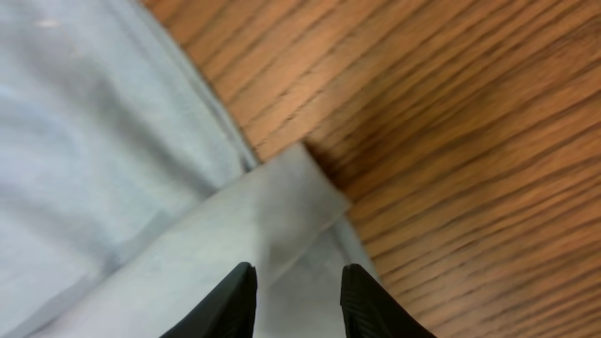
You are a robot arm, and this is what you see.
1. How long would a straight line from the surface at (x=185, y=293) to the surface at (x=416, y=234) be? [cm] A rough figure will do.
Around 11 centimeters
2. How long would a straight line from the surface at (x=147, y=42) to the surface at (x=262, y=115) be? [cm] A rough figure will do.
Around 6 centimeters
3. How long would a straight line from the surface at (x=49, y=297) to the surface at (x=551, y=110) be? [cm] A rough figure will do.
Around 25 centimeters
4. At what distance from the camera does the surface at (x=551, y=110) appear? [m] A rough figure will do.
Around 0.11 meters
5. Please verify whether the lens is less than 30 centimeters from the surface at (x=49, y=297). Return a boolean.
True
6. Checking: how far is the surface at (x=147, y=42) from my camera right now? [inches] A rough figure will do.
Around 5 inches
